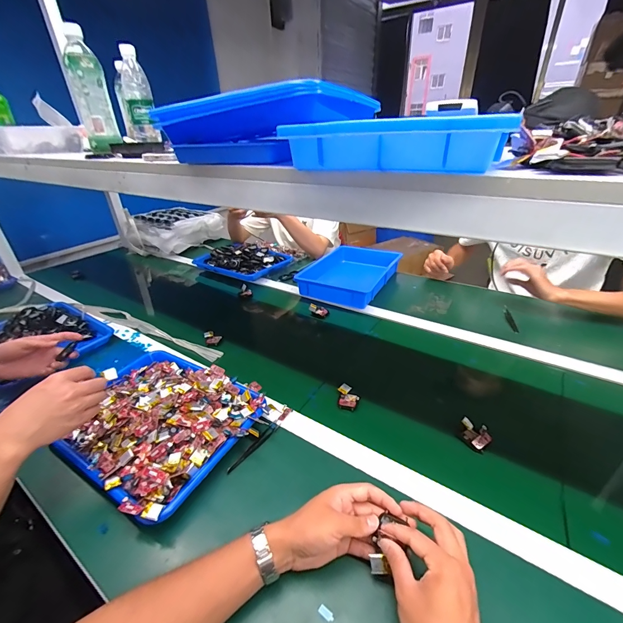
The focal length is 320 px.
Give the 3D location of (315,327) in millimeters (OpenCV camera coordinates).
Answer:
(19, 76, 1472)

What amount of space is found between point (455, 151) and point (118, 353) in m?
0.80

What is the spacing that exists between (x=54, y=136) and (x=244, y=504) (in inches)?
39.91

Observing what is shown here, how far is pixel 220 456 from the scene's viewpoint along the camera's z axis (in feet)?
1.58

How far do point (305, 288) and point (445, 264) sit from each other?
1.463 ft

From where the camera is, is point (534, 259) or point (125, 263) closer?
point (534, 259)

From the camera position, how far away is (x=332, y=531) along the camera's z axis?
0.35 meters

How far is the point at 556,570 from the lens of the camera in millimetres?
375

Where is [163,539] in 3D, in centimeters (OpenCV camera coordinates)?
(-19.6, 30.2, 41.9)

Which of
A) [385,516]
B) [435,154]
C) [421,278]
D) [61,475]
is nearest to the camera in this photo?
[435,154]

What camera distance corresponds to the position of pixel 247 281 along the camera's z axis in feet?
3.49

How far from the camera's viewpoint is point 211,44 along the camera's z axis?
6.472 feet

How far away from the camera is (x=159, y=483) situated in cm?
42.4

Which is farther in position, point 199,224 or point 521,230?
point 199,224

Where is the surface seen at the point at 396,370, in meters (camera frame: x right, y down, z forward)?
(0.363, 0.253, 1.351)

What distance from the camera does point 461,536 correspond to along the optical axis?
345 mm

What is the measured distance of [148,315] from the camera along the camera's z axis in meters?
1.57

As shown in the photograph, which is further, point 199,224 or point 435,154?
point 199,224

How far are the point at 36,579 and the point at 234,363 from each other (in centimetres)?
47.2

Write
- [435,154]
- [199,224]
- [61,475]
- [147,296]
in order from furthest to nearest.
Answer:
[147,296] → [199,224] → [61,475] → [435,154]

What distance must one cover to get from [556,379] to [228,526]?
65.7cm

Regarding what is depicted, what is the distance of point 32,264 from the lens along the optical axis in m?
1.62

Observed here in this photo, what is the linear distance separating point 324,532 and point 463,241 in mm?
1078
